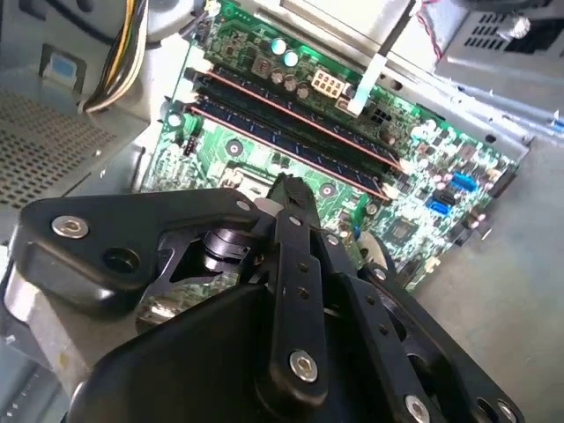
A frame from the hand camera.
The range from the camera to the surface at column 382, row 40 is 0.227 meters.
The range from the camera to the surface at column 507, row 189 is 0.261 meters.
Between the surface at column 308, row 287 and the surface at column 202, row 260, the one closer to the camera is the surface at column 308, row 287.
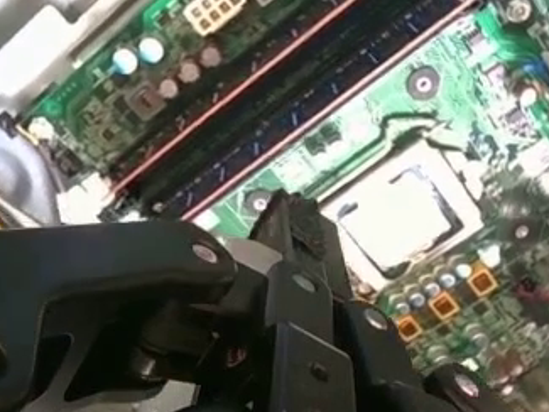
The range from the camera to the surface at column 448, row 257 is 0.269 meters.
The range from the camera to the surface at column 4, row 390 is 0.066 meters.
Between the surface at column 406, row 350 and the surface at column 203, row 93, the one closer to the camera is the surface at column 406, row 350.
